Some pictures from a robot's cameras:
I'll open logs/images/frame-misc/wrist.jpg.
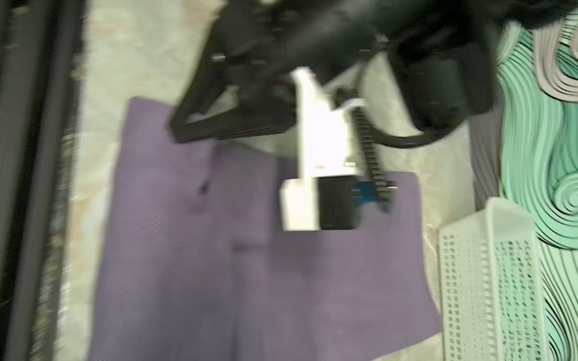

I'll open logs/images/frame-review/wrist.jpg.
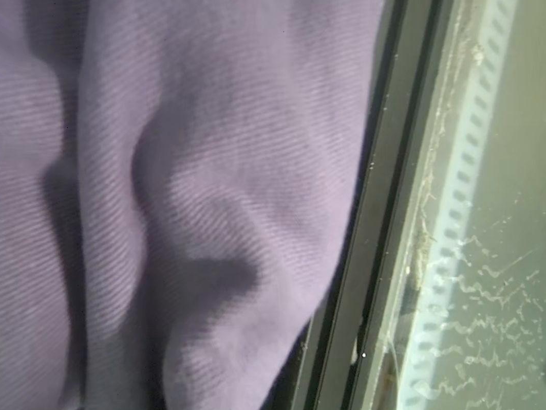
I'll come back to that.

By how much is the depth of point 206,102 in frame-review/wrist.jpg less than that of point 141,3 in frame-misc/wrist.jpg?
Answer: 211 mm
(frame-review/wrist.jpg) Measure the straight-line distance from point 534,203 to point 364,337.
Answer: 205 mm
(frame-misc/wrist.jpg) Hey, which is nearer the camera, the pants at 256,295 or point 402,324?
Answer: The pants at 256,295
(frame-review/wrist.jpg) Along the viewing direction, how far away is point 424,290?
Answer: 222 mm
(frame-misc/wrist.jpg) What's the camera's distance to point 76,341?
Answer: 211 mm
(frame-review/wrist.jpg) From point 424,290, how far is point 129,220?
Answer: 190 mm
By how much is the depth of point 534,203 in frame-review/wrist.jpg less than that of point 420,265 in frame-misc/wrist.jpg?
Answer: 177 mm
